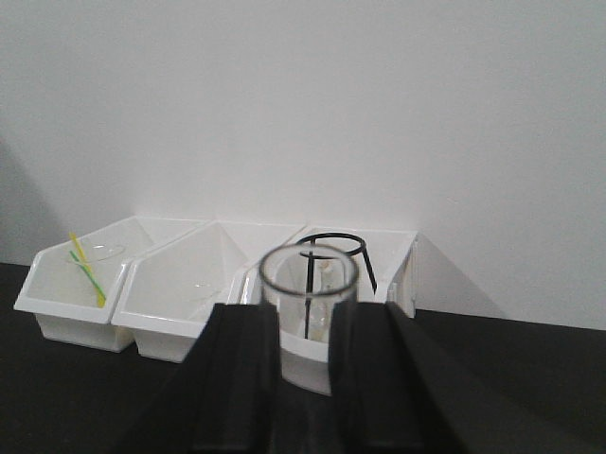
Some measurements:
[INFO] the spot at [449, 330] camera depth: 58.5cm
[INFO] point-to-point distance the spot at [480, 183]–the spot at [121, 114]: 54.8cm
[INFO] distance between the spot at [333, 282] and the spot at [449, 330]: 51.5cm
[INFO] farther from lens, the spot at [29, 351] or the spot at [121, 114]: the spot at [121, 114]
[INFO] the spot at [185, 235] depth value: 66.8cm
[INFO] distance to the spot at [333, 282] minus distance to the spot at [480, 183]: -45.7cm
